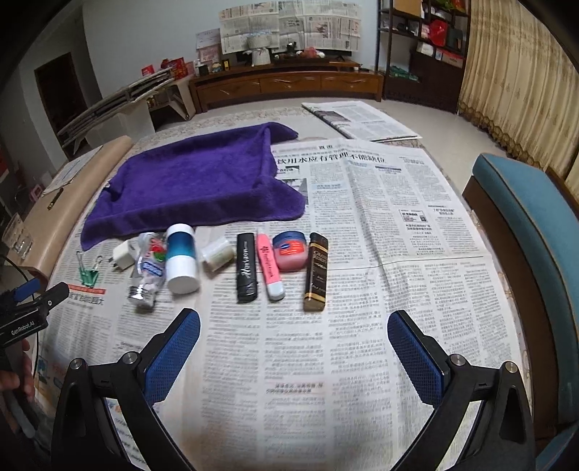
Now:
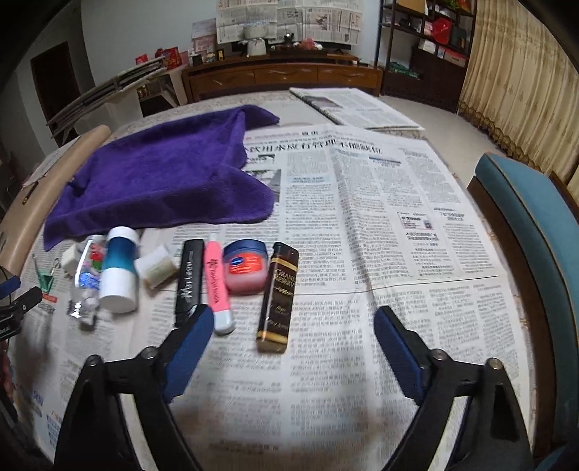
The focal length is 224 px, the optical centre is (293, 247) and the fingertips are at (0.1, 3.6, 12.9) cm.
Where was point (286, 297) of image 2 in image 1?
[323, 270]
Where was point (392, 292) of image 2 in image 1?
[396, 266]
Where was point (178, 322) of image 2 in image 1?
[240, 294]
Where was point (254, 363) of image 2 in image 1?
[301, 319]
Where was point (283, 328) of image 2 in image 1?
[322, 291]
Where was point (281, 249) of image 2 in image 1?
[316, 237]
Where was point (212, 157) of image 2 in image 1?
[247, 168]
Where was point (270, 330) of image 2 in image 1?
[314, 292]
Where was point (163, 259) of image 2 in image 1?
[225, 247]
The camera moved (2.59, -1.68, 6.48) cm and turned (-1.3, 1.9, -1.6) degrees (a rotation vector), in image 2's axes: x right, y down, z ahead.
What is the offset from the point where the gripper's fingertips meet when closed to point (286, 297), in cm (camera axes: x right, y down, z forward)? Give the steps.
Match in image 1: (323, 270)
Lens distortion: small
Without the rotation = (323, 270) rotated by (1.3, -1.9, 1.6) degrees = (315, 266)
Parallax in y = 266 - 297 = -31 px
Pixels from centre = 266 - 247 = 19 px
Depth = (focal length * move down - pixels from centre * move ahead) / parallax = (224 * (-1.68) - 19 * 6.48) / (-31) = (-376.32 - 123.12) / (-31) = -499.44 / (-31) = 16.1 cm
Right of the camera = (x - centre x) * depth / focal length = (286 - 293) * 16.1 / 224 = -0.5 cm
Down from the camera = (y - centre y) * depth / focal length = (297 - 247) * 16.1 / 224 = 3.6 cm
From the fingertips = (right, down, depth) - fingertips = (-0.5, 3.6, 16.1) - (0.1, 3.6, 12.9) = (-0.6, 0.0, 3.2) cm
Would closing now pinch that exact spot? no
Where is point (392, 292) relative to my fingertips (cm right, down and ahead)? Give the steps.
Match in image 1: (396, 266)
Lens distortion: too large to triangulate
Depth by eye: about 16.0 cm
Right of the camera: about 7.7 cm
Down from the camera: about 3.5 cm
From the fingertips = (right, down, depth) - fingertips = (7.7, 3.5, 16.0) - (0.1, 3.6, 12.9) = (7.6, -0.1, 3.1) cm
Would closing now pinch that exact spot? no
